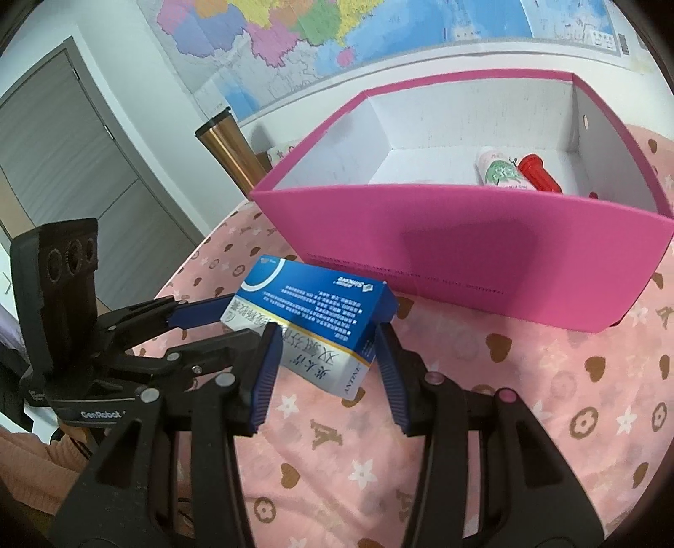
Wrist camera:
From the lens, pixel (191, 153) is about 32.8 inches away.
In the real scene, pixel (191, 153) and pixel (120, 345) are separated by 36.5 inches, point to point.
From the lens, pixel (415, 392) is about 2.8 inches away.
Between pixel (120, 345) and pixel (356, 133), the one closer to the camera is pixel (120, 345).
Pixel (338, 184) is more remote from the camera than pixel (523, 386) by 7.3 inches.
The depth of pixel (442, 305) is 7.0 inches.
